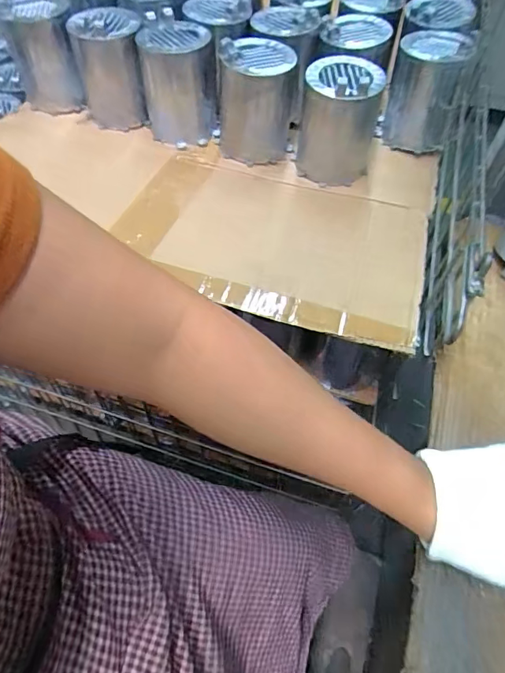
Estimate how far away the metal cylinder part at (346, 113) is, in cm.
53.2
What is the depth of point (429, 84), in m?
0.52
